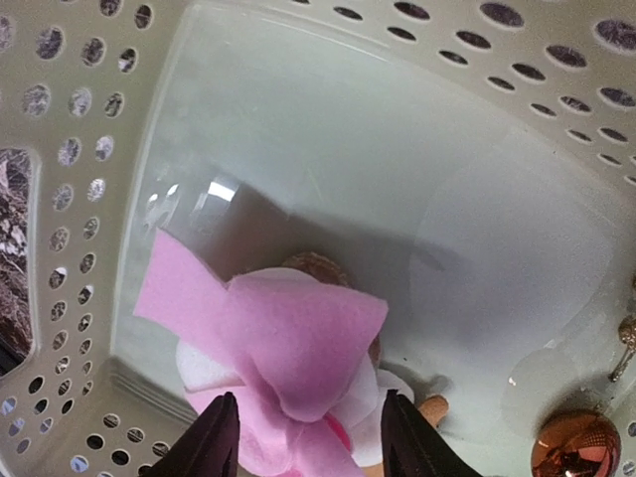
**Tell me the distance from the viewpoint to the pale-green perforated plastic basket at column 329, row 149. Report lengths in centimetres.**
~10.7 centimetres

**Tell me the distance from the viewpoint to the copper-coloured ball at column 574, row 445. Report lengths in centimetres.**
~10.4 centimetres

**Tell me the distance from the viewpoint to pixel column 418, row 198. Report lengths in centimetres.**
~10.8 centimetres

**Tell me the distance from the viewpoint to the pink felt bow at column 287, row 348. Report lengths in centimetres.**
~8.4 centimetres

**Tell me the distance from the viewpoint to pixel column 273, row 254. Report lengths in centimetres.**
~12.1 centimetres

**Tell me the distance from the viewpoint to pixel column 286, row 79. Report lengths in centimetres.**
~10.2 centimetres

